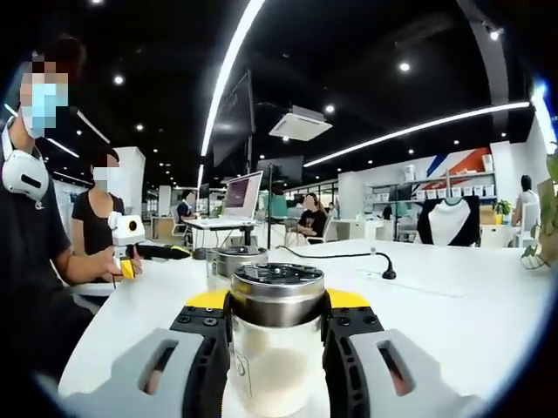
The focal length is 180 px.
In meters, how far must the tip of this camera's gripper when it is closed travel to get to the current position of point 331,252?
0.625

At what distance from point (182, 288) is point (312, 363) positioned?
0.294 metres

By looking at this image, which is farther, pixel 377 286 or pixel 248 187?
pixel 248 187

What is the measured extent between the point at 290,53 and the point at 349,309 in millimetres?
2762

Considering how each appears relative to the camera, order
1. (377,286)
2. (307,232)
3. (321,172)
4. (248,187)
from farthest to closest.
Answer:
(321,172) → (307,232) → (248,187) → (377,286)

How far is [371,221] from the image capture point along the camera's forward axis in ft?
10.432

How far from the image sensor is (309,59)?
1.904m

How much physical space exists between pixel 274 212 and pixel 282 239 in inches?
21.01

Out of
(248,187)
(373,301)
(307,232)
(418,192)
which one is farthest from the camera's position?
(418,192)

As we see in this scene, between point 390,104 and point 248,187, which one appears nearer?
point 248,187

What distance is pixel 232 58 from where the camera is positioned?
142.8 cm

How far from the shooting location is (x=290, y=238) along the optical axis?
8.093ft

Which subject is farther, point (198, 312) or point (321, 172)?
point (321, 172)

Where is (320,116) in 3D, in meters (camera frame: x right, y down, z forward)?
(0.774, -1.646, 2.919)

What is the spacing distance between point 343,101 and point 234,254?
3.533 meters

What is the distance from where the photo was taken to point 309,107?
3.112 m

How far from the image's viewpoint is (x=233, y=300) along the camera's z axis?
0.088m

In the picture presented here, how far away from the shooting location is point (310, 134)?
339.3 centimetres

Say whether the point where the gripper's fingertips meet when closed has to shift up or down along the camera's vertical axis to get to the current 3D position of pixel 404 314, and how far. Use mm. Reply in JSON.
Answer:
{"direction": "down", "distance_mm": 108}

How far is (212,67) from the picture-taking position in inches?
77.37

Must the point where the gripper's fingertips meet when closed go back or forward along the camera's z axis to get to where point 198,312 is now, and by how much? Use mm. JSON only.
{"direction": "back", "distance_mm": 58}

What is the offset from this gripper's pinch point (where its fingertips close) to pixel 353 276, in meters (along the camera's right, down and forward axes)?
(0.181, 0.115, 0.285)

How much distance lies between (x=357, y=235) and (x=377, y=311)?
326.0cm

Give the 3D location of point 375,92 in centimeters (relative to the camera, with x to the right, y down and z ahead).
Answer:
(167.8, -198.0, 234.9)

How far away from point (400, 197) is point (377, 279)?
3.441 meters

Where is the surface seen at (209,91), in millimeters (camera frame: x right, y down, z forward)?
(-1135, -1983, 2516)

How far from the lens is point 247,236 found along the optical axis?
97.3cm
